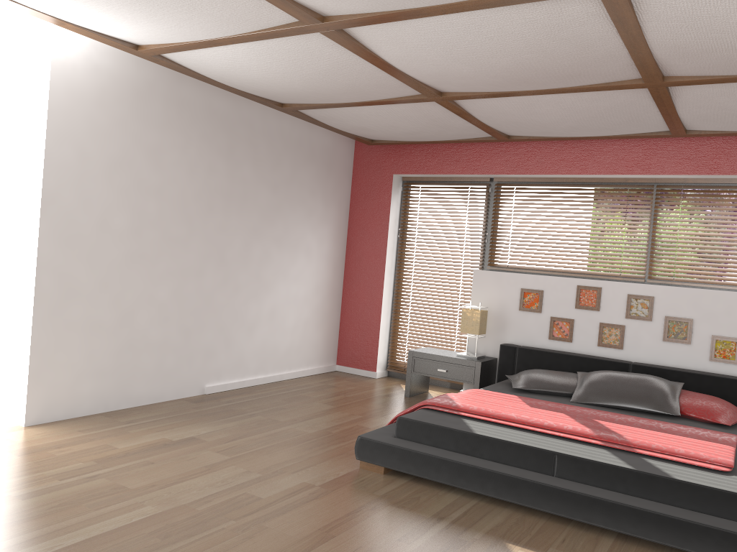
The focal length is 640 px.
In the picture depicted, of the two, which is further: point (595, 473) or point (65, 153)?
point (65, 153)

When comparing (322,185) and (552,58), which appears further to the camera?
(322,185)

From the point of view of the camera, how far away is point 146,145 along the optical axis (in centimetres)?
451

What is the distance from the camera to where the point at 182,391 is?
197 inches

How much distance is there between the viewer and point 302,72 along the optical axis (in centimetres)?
397

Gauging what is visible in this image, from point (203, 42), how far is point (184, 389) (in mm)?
2662

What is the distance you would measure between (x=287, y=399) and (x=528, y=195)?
289 centimetres

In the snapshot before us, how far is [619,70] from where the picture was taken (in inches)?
139

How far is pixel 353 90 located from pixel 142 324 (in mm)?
2235

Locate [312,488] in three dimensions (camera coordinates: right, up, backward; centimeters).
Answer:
(-29, -110, -330)

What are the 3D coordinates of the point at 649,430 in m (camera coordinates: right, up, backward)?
(1.67, -0.92, -3.78)

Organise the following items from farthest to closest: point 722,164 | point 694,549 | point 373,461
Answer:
point 722,164 > point 373,461 > point 694,549

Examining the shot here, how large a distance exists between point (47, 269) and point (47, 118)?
922mm

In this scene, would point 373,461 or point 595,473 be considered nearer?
point 595,473

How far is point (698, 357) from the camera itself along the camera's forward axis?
495cm

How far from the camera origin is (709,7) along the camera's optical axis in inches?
103

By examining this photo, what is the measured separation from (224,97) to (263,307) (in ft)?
6.03

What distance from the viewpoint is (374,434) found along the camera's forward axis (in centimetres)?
373

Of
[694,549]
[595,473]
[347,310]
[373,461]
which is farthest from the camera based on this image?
[347,310]

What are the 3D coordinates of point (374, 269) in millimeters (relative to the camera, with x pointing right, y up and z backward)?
(63, 71, -6604)

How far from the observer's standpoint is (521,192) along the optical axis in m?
6.00

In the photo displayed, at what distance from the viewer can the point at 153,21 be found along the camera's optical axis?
3283 mm

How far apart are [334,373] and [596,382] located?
113 inches
